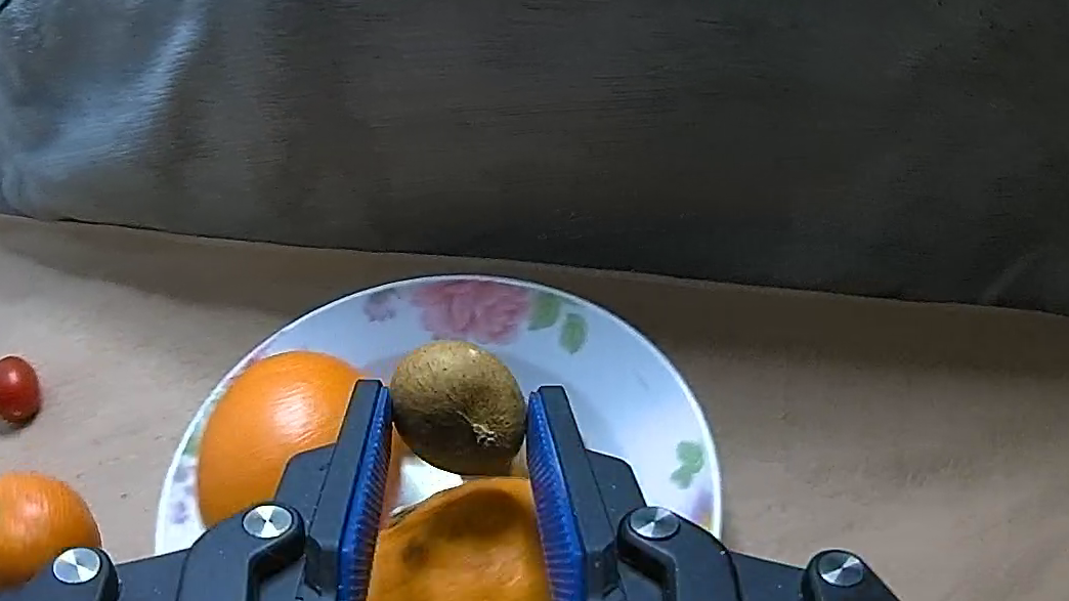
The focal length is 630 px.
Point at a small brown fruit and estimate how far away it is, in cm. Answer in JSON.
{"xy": [459, 406], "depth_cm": 11.8}
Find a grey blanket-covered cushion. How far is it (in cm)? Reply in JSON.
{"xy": [550, 26], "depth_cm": 19.1}
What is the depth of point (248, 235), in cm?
29.3
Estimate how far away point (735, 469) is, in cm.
18.8
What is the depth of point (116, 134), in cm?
27.1
